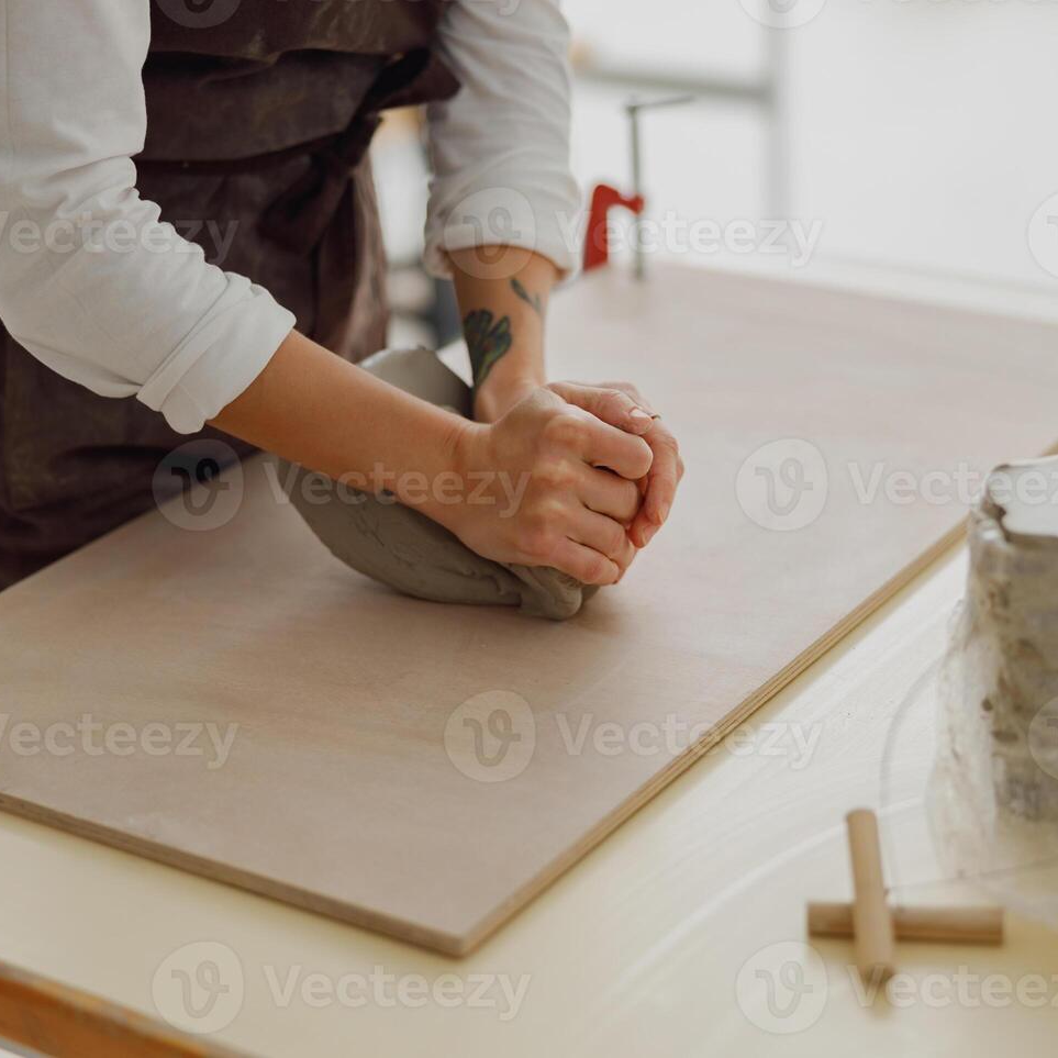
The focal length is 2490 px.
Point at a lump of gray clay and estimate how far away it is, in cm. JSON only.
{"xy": [416, 535], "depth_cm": 144.7}
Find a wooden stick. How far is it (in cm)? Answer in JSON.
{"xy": [915, 923], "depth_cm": 119.3}
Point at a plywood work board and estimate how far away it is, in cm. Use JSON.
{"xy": [483, 703], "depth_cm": 135.2}
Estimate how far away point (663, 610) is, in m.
1.440
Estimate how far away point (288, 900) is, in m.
1.225
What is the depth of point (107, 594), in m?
1.489
